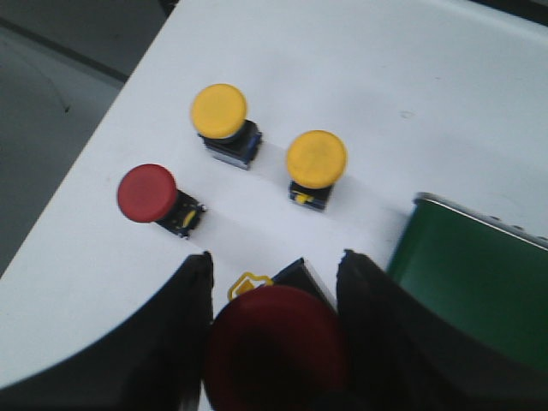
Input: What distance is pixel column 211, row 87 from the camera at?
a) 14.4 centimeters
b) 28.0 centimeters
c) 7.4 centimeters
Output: b) 28.0 centimeters
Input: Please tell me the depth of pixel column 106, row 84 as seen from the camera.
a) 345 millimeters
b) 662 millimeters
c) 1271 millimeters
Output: c) 1271 millimeters
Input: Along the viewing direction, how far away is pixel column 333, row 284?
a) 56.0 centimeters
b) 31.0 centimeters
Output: b) 31.0 centimeters
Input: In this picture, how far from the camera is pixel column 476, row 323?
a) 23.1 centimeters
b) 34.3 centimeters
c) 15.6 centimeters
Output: a) 23.1 centimeters
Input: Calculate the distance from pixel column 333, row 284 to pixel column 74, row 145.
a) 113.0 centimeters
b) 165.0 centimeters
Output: a) 113.0 centimeters
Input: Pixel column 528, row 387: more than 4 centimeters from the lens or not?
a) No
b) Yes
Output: b) Yes
